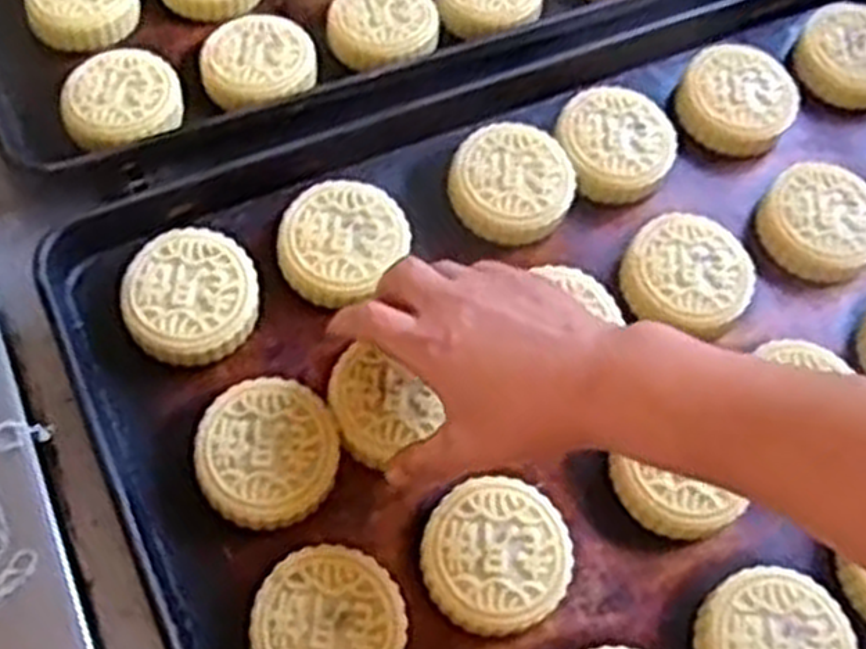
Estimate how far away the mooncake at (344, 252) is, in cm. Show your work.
Opposite edges: (276, 242), (411, 242)
True span ≈ 7.6 cm
Apparent span = 411 − 276 = 135 px
Focal length ≈ 1110 px
Distance = focal length × true span / apparent span = 1110 × 7.6 / 135 = 62.5 cm
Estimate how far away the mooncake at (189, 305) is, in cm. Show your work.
Opposite edges: (190, 226), (190, 367)
True span ≈ 7.6 cm
Apparent span = 367 − 226 = 141 px
Distance = focal length × true span / apparent span = 1110 × 7.6 / 141 = 59.8 cm
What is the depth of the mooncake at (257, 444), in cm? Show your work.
Opposite edges: (266, 377), (266, 531)
True span ≈ 7.7 cm
Apparent span = 531 − 377 = 154 px
Distance = focal length × true span / apparent span = 1110 × 7.7 / 154 = 55.5 cm
